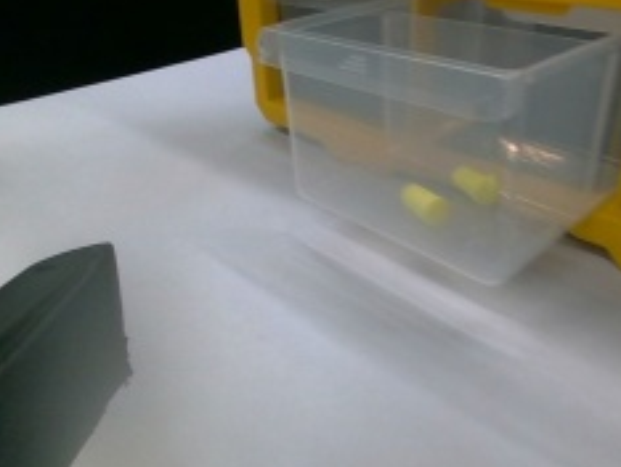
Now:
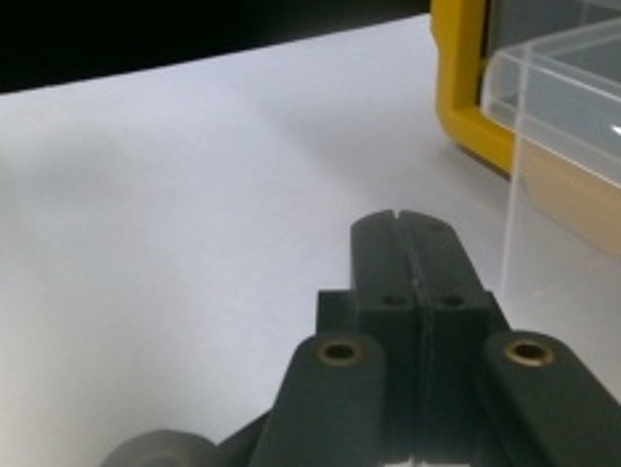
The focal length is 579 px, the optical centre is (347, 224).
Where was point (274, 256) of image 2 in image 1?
[148, 205]
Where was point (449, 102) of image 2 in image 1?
[265, 95]
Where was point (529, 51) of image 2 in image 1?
[282, 26]
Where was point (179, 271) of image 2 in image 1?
[75, 223]
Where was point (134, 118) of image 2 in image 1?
[5, 137]
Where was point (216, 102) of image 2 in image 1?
[77, 119]
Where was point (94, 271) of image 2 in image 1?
[5, 232]
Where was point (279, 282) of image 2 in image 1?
[155, 218]
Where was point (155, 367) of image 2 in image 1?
hidden
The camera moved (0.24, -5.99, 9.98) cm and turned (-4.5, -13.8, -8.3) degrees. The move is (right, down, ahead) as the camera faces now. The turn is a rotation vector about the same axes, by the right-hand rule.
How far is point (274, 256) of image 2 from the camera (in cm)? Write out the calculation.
Match in image 1: (148, 205)
Lens distortion: small
Corrected for the turn = (148, 205) rotated by (4.5, 13.8, 8.3) degrees = (301, 144)
Parallax in y = 144 - 256 = -112 px
Pixels from centre = 144 - 224 = -80 px
Depth = (focal length * move down - pixels from centre * move ahead) / parallax = (579 * (-5.99) - (-80) * 9.98) / (-112) = (-3468.21 - (-798.4)) / (-112) = -2669.81 / (-112) = 23.8 cm
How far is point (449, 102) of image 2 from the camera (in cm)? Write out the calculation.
Match in image 1: (265, 95)
Lens distortion: small
Corrected for the turn = (265, 95) rotated by (4.5, 13.8, 8.3) degrees = (428, 46)
Parallax in y = 46 - 102 = -56 px
Pixels from centre = 46 - 224 = -178 px
Depth = (focal length * move down - pixels from centre * move ahead) / parallax = (579 * (-5.99) - (-178) * 9.98) / (-56) = (-3468.21 - (-1776.44)) / (-56) = -1691.77 / (-56) = 30.2 cm
